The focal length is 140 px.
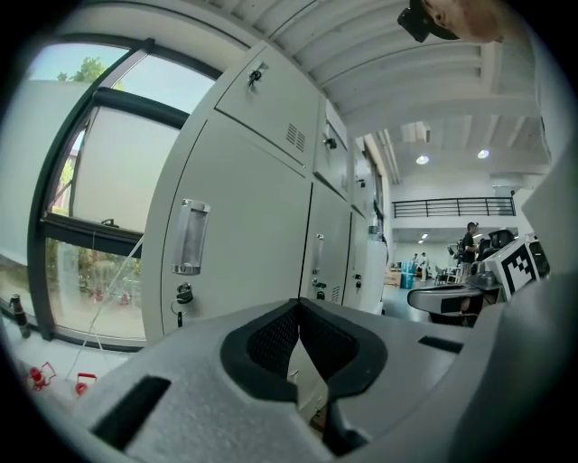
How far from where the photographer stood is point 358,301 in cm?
68.7

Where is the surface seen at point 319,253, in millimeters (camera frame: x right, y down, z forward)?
(77, 63, 383)

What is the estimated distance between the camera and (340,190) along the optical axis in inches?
19.47

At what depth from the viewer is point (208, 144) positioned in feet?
0.597

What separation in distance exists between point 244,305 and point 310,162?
39.3cm

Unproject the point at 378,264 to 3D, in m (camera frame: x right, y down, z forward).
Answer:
(0.644, 0.246, 0.906)

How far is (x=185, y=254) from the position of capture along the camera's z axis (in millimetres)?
168

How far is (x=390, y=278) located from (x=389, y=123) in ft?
12.905

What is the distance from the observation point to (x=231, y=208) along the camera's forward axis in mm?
218

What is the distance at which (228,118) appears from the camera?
0.201 m

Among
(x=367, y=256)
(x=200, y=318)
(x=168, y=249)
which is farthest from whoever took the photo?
(x=367, y=256)

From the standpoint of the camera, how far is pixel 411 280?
10.480 ft

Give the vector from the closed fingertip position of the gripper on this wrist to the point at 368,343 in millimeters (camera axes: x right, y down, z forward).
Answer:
(28, 0, -61)

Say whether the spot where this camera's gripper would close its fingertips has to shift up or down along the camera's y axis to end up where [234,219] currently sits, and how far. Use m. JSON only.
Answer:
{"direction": "up", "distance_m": 0.074}

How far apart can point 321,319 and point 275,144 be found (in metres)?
0.333

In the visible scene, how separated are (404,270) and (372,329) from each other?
4.832m

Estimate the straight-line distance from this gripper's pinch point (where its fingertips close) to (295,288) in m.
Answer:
0.235

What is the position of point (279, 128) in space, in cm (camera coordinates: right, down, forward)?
(-3.1, -25.2, 28.8)

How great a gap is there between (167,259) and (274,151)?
28.7cm

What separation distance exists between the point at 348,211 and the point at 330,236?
0.623ft

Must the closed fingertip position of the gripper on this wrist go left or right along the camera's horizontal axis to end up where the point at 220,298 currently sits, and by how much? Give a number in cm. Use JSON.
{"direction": "left", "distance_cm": 12.8}

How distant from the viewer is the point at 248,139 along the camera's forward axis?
0.767ft

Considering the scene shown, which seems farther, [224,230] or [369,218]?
[369,218]

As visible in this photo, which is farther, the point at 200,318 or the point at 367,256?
the point at 367,256

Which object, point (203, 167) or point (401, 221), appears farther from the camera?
point (401, 221)

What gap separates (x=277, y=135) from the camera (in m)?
0.285

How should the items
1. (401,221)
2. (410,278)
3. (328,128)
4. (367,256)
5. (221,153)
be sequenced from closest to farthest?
(221,153), (328,128), (367,256), (410,278), (401,221)
